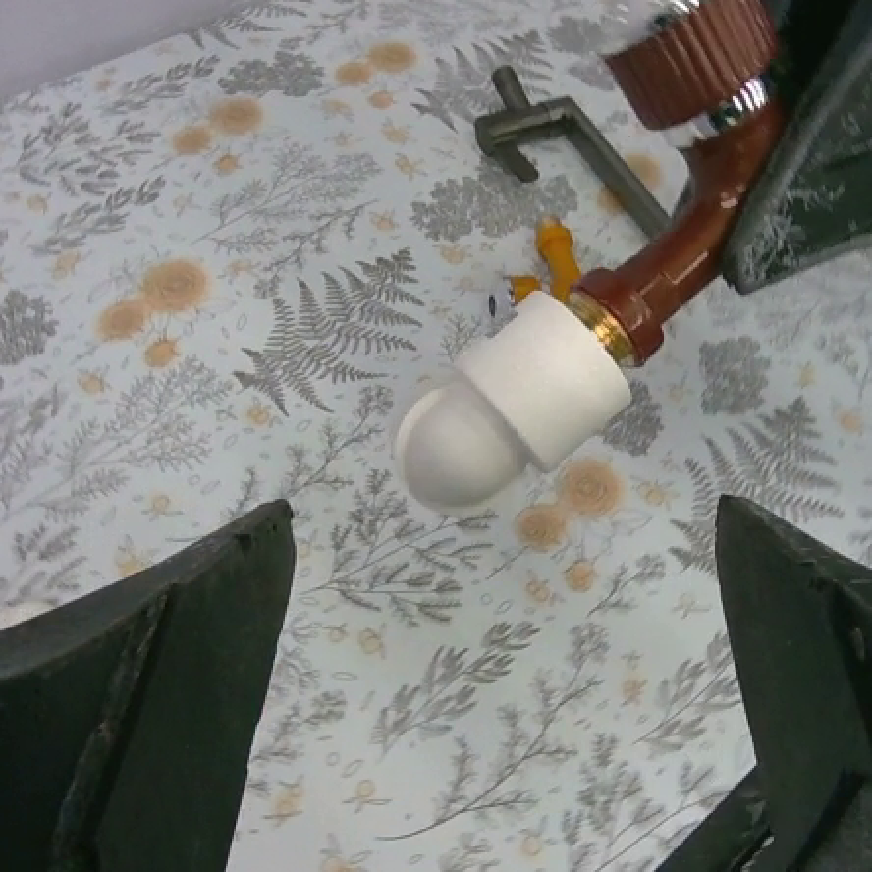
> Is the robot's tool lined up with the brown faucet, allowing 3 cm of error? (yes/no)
no
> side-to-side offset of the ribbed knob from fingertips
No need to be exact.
4 cm right
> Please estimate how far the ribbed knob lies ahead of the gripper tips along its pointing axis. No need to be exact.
9 cm
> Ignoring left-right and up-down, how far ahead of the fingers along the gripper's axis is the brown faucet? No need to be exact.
9 cm
